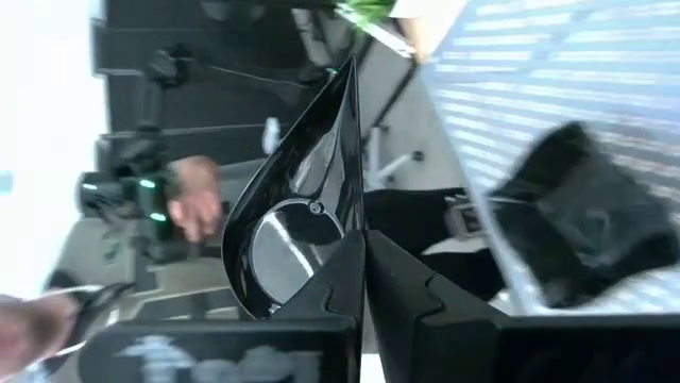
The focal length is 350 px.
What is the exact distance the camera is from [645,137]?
18.5cm

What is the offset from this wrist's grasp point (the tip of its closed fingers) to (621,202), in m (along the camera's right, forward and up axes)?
(0.151, 0.086, 0.011)

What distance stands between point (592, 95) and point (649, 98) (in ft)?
0.095

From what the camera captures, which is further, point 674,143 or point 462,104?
point 462,104

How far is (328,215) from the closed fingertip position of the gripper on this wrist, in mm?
22

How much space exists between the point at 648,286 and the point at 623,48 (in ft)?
0.441

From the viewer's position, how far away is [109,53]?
264.0 cm

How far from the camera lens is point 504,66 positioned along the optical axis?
0.851 ft

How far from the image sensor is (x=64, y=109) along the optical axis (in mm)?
2833

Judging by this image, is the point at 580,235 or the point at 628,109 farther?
the point at 580,235

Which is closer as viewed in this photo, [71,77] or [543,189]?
[543,189]

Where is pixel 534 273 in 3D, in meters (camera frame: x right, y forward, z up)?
(0.128, 0.223, -0.055)

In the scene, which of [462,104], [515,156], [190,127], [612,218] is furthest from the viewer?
[190,127]

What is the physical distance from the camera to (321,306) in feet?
0.202

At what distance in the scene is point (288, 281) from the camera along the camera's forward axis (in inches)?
4.77

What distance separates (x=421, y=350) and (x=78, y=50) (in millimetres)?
3711

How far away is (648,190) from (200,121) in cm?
274.8

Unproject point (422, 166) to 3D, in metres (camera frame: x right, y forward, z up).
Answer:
(0.484, 1.984, 0.130)

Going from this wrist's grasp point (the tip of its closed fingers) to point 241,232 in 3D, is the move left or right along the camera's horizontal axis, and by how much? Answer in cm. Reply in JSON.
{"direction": "left", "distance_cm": 4.4}

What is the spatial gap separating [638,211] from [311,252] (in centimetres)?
18.8

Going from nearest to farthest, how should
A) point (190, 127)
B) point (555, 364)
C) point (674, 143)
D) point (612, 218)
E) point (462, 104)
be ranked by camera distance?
point (555, 364), point (674, 143), point (612, 218), point (462, 104), point (190, 127)

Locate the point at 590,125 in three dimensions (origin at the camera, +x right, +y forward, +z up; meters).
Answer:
(0.155, 0.210, 0.039)

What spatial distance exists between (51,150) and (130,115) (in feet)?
3.107

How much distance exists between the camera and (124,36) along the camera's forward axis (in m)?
2.661

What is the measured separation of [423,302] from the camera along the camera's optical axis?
0.209 ft

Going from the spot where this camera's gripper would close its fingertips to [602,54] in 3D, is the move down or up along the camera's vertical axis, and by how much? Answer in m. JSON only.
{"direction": "up", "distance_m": 0.096}

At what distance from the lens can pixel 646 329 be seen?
3.5cm
